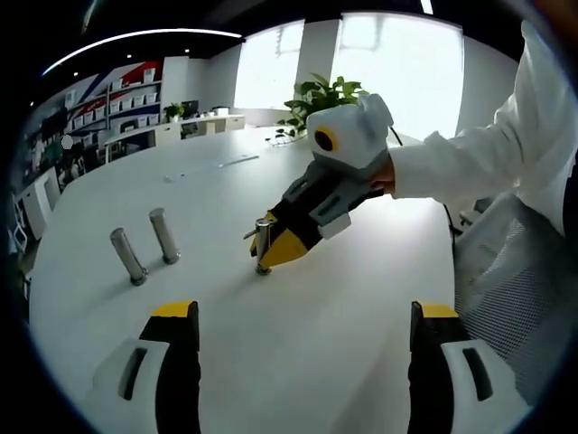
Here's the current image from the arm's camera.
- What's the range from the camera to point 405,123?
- 194.2 cm
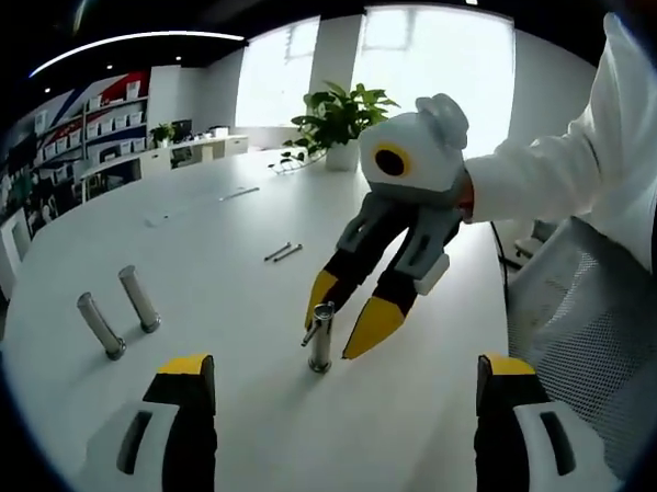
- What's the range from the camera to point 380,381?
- 15.9 cm
